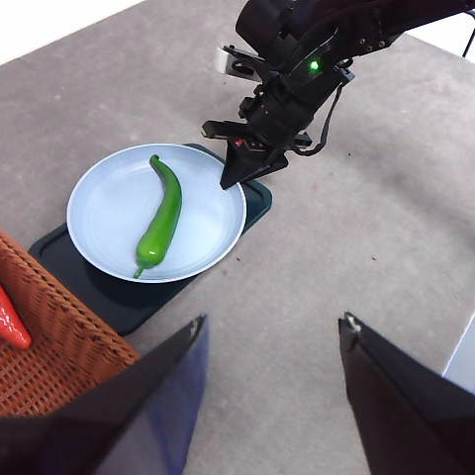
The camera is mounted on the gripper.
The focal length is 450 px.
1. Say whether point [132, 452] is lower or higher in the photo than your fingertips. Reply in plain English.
In the photo, point [132, 452] appears lower than the fingertips.
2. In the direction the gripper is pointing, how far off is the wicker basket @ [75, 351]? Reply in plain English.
The gripper's remaining advance to be level with the wicker basket @ [75, 351] is 24 cm.
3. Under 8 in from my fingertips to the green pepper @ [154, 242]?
No
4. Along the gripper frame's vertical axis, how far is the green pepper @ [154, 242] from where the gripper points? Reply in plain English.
The up/down move of the end effector in its own frame that lines it up with the green pepper @ [154, 242] is 11 cm down.
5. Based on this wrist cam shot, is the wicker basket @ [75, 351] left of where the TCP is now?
Yes
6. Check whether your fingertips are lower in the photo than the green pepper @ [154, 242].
Yes.
